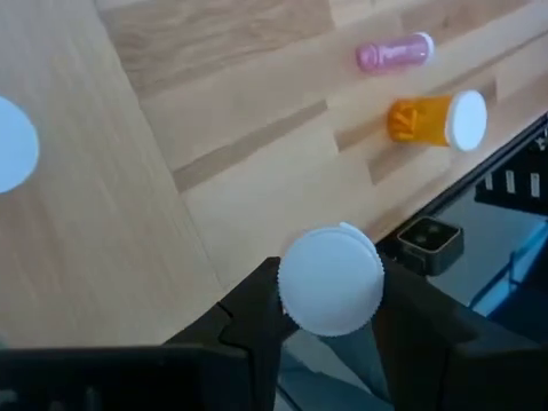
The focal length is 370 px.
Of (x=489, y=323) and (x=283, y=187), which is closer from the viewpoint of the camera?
(x=489, y=323)

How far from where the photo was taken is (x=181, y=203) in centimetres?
18.7

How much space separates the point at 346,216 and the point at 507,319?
2308mm

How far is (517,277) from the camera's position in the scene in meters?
2.317

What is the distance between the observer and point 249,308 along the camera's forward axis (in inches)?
2.86

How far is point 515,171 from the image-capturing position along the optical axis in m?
0.652

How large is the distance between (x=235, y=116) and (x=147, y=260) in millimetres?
110

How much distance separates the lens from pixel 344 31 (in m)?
0.277

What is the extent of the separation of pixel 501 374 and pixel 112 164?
163 mm

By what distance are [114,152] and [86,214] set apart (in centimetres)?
3.0

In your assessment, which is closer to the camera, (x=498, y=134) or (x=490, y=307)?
(x=498, y=134)

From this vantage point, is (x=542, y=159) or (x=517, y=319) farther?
(x=517, y=319)

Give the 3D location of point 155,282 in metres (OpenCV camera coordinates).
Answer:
(-0.060, 0.038, 0.187)

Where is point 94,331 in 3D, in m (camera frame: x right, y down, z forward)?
(-0.084, 0.059, 0.176)

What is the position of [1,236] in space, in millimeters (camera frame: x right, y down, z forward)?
(-108, 12, 150)

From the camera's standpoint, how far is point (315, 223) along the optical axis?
296mm

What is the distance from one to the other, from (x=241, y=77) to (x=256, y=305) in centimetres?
19.5

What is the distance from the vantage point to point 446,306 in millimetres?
71

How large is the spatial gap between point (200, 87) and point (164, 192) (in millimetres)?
80

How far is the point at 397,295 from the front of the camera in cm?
7.8

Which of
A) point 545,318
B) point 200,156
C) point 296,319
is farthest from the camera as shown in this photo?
point 545,318

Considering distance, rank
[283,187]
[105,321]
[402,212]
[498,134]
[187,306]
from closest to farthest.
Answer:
[105,321] → [187,306] → [283,187] → [402,212] → [498,134]

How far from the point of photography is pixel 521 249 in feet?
7.632
